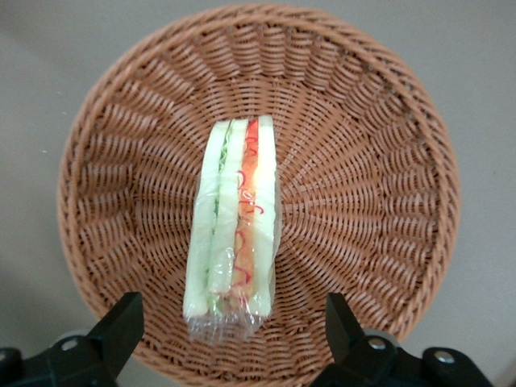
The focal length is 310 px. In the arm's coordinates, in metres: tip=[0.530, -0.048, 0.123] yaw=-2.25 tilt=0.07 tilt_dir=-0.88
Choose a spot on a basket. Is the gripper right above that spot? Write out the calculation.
Basket: at (362, 161)
Going straight down, the gripper lands at: (237, 297)
Error right in the image ≈ 0.103 m
Error up in the image ≈ 0.072 m
Image right, in the arm's axes = (cos(yaw), sin(yaw)) = (cos(-2.25), sin(-2.25)) = (-0.628, -0.778)
Image up, in the arm's axes = (-sin(yaw), cos(yaw)) = (0.778, -0.628)
Move = error right × image right + error up × image up = 0.103 × (-0.628, -0.778) + 0.072 × (0.778, -0.628) = (-0.009, -0.125) m
Target = tip + move = (0.530, -0.048) + (-0.009, -0.125) = (0.521, -0.173) m
Length of the move = √((-0.009)² + (-0.125)²) = 0.125 m
Lined up (within 0.02 m)? 0.125 ≥ 0.02, so no
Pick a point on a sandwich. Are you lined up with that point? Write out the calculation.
Sandwich: at (233, 225)
Going straight down, the gripper lands at: (237, 297)
Error right in the image ≈ -0.002 m
Error up in the image ≈ 0.036 m
Image right, in the arm's axes = (cos(yaw), sin(yaw)) = (cos(-2.25), sin(-2.25)) = (-0.628, -0.778)
Image up, in the arm's axes = (-sin(yaw), cos(yaw)) = (0.778, -0.628)
Move = error right × image right + error up × image up = -0.002 × (-0.628, -0.778) + 0.036 × (0.778, -0.628) = (0.029, -0.021) m
Target = tip + move = (0.530, -0.048) + (0.029, -0.021) = (0.559, -0.069) m
Length of the move = √(0.029² + (-0.021)²) = 0.036 m
Lined up (within 0.02 m)? 0.036 ≥ 0.02, so no
